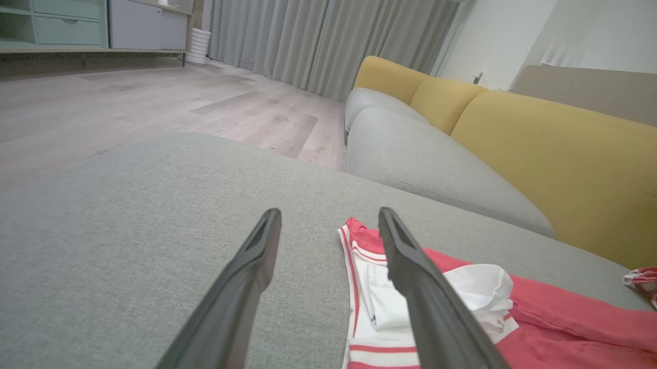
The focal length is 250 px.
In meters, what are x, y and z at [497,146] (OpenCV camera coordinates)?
(0.763, -0.219, 1.111)

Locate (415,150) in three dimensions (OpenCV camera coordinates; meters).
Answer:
(0.279, -0.144, 0.799)

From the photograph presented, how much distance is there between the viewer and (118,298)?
0.532 ft

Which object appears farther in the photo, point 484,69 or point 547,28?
point 484,69

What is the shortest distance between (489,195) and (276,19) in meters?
3.58

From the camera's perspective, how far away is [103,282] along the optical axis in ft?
0.55

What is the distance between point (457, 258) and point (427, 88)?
236.2cm

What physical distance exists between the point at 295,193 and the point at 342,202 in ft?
0.21

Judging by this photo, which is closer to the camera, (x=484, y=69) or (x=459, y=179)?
(x=459, y=179)

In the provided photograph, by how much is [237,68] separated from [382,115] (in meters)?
2.90

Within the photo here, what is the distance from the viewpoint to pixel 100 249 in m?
0.19

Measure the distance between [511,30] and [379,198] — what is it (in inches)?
89.10

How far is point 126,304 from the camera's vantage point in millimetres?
160

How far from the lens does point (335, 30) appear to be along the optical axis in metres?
3.20

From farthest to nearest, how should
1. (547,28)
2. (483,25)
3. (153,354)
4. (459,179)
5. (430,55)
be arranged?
(430,55) > (483,25) > (547,28) > (459,179) > (153,354)

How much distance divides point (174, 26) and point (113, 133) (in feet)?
5.62

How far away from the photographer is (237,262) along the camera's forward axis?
78 mm

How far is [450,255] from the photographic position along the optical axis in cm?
30.0

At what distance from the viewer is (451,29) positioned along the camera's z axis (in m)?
3.04

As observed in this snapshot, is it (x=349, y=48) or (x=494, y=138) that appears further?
(x=349, y=48)

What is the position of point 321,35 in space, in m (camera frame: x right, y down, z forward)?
(-0.097, -2.105, 3.239)

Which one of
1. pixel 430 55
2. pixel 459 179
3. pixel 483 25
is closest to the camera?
pixel 459 179

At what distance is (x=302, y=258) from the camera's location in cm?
23.3
